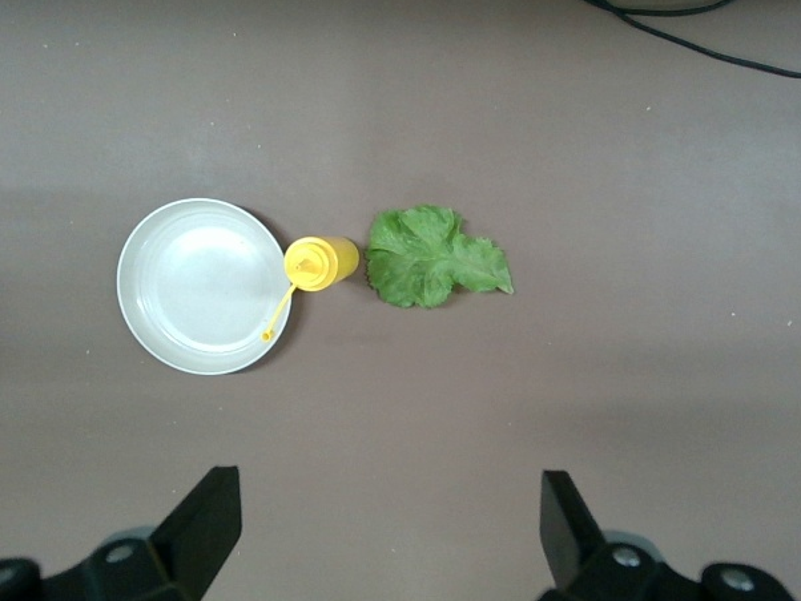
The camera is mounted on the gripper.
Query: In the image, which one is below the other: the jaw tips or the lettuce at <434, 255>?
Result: In the image, the jaw tips are below the lettuce at <434, 255>.
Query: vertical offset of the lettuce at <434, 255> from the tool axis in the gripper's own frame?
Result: Move the gripper 55mm up.
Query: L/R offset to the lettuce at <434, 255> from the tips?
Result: That's 20mm to the right.
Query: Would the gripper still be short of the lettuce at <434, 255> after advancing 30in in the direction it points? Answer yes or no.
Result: no
